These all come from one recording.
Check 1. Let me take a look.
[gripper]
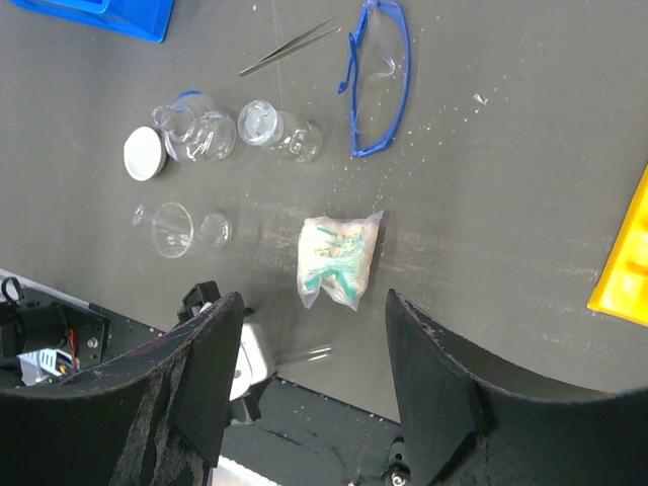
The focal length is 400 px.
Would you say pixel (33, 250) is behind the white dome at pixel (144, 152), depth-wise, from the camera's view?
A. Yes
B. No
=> A
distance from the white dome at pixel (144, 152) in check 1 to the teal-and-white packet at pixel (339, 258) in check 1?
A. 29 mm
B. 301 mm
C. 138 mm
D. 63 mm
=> B
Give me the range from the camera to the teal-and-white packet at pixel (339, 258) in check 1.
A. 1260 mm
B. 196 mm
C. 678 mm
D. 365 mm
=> D
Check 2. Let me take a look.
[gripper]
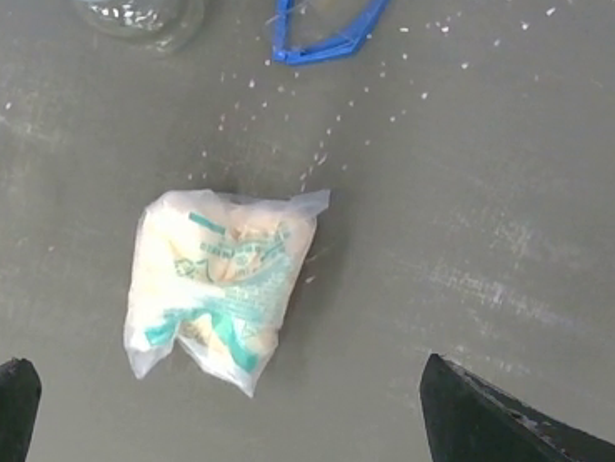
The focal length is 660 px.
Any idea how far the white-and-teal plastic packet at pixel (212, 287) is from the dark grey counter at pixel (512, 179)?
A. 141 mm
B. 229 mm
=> A
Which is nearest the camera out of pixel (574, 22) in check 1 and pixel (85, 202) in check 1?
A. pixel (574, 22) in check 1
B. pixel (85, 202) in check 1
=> A
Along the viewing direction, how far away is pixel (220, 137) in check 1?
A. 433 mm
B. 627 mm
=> A
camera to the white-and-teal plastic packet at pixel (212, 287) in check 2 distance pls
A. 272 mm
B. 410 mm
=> A
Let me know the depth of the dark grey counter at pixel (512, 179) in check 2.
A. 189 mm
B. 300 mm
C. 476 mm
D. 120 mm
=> B
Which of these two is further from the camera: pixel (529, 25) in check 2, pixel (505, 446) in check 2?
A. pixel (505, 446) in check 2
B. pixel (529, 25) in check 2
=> B
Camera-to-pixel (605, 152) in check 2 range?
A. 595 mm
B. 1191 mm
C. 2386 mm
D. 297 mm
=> D
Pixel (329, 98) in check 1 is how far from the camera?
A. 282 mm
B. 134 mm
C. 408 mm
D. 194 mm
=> C
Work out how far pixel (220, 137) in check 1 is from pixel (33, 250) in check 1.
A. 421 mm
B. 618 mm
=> A
